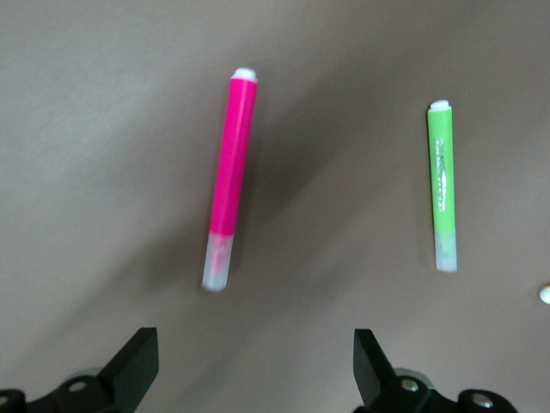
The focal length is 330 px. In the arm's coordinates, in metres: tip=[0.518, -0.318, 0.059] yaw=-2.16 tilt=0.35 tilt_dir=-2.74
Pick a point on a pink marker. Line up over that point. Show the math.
Pink marker: at (243, 85)
Spot straight below the gripper: (233, 275)
Error right in the image ≈ 0.011 m
Error up in the image ≈ 0.120 m
Image right, in the arm's axes = (cos(yaw), sin(yaw)) = (cos(-2.16), sin(-2.16)) = (-0.556, -0.831)
Image up, in the arm's axes = (-sin(yaw), cos(yaw)) = (0.831, -0.556)
Move = error right × image right + error up × image up = 0.011 × (-0.556, -0.831) + 0.120 × (0.831, -0.556) = (0.094, -0.076) m
Goal = tip + move = (0.518, -0.318) + (0.094, -0.076) = (0.612, -0.394) m
Distance to move = √(0.094² + (-0.076)²) = 0.121 m
Lined up already (within 0.02 m)? 0.121 ≥ 0.02, so no
